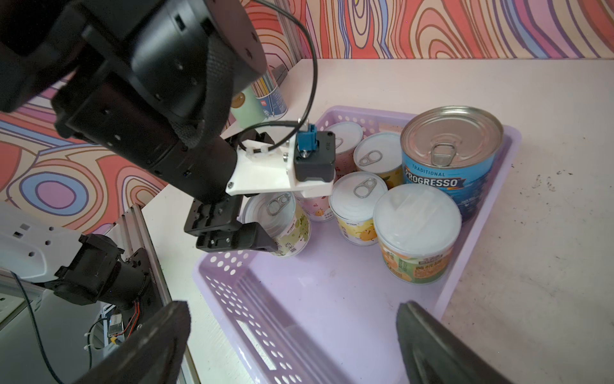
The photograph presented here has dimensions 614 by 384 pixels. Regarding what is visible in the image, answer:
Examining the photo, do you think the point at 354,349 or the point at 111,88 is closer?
the point at 111,88

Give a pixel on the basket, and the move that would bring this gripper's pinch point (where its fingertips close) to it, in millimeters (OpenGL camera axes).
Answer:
(332, 292), offset (47, -75, -191)

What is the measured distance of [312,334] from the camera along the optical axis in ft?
0.872

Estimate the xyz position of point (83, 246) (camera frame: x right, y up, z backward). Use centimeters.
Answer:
(-34.1, -8.2, -34.3)

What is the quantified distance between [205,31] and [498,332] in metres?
0.331

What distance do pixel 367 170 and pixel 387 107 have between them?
236 millimetres

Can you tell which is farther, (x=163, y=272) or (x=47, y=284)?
(x=163, y=272)

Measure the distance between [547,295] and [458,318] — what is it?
0.268 feet

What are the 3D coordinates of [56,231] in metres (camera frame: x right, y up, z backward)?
(-0.355, -0.056, -0.316)

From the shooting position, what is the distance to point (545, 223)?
0.243m

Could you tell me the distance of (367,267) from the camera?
28.7cm

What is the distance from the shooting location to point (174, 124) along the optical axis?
0.481ft

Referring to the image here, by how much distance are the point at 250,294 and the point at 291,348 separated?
98 millimetres

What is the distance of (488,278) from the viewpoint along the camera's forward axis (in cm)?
23.4

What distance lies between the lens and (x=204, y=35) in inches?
4.25

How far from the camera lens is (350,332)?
25.2 cm

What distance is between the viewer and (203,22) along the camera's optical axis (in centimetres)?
10.6

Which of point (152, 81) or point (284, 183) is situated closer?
point (152, 81)
